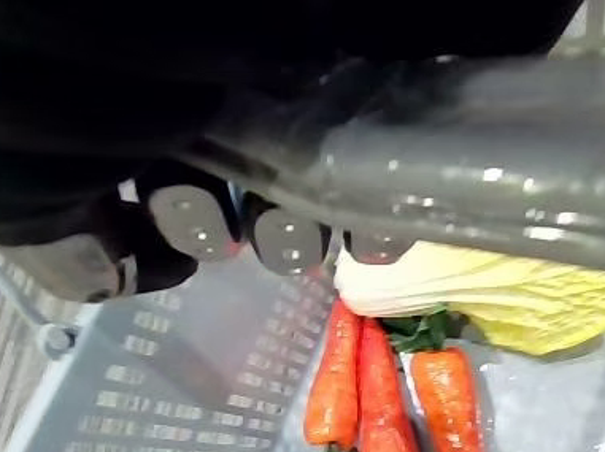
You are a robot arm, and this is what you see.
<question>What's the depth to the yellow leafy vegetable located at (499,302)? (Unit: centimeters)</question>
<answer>28.3 centimeters</answer>
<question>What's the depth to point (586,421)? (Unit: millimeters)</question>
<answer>292 millimeters</answer>
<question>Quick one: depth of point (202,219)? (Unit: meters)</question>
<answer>0.087 meters</answer>
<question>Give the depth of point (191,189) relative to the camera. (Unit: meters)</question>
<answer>0.081 meters</answer>
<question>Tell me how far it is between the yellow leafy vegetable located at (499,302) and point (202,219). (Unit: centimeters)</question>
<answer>24.2 centimeters</answer>
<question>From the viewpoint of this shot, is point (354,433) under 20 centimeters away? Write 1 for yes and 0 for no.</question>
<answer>0</answer>
